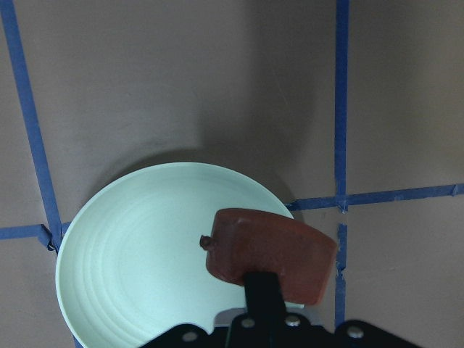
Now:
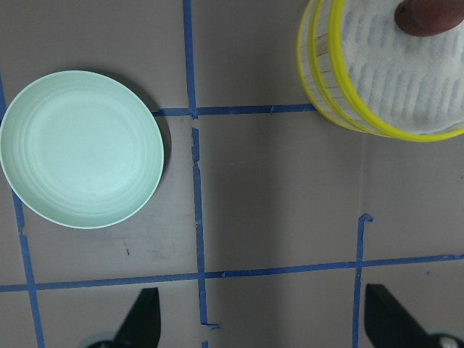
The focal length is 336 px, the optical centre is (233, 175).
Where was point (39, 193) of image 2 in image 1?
[115, 335]
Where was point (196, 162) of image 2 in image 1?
[340, 271]
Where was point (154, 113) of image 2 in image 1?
[288, 206]
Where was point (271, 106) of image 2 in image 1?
[454, 186]
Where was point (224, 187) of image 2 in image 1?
[377, 301]
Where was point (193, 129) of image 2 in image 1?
[339, 226]
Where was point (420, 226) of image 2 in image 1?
out of view
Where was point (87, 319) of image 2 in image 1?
out of view
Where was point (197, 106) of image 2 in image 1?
[348, 193]
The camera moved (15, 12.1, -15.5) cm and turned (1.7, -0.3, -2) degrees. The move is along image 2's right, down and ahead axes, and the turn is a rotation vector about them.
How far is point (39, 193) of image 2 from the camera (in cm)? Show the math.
Match in image 1: (115, 335)
Lens distortion: small
Without the rotation = (115, 335) rotated by (-1.7, 0.3, 2) degrees = (110, 343)
Parallax in y = 343 − 193 = 150 px
Pixels from centre = 343 − 175 = 168 px
Depth = (focal length × move down − pixels from centre × move ahead) / parallax = (336 × 12.1 − 168 × (-15.5)) / 150 = (4065.6 − (-2604)) / 150 = 6669.6 / 150 = 44.5 cm
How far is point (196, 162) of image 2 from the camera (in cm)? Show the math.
Match in image 1: (340, 271)
Lens distortion: small
Without the rotation = (340, 271) rotated by (-1.7, 0.3, 2) degrees = (339, 286)
Parallax in x = 339 − 196 = 143 px
Pixels from centre = 339 − 233 = 106 px
Depth = (focal length × move right − pixels from centre × move ahead) / parallax = (336 × 15 − 106 × (-15.5)) / 143 = (5040 − (-1643)) / 143 = 6683 / 143 = 46.7 cm
